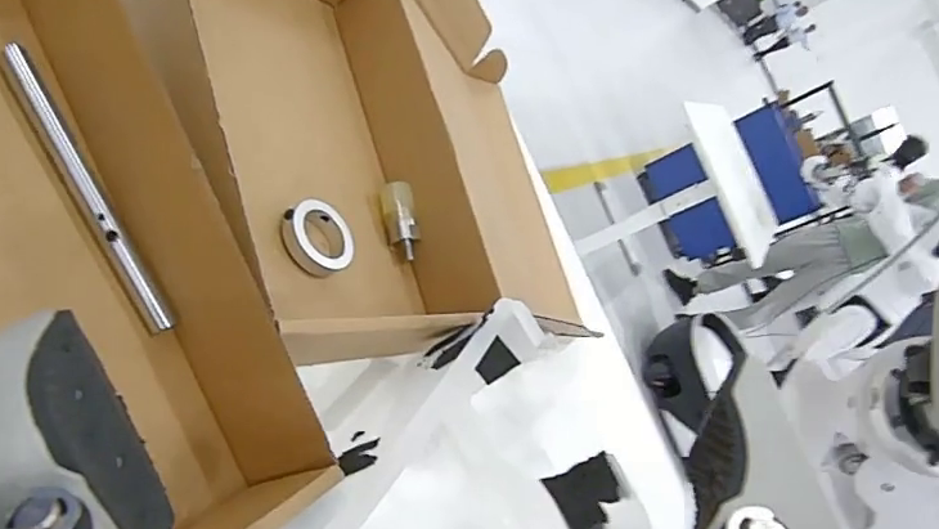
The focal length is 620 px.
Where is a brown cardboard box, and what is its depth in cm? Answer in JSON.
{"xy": [326, 70], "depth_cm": 48.9}
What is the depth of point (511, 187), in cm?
66.1
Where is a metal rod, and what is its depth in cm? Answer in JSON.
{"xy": [17, 61], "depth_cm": 28.4}
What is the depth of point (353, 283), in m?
0.429
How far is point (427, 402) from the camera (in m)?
0.297
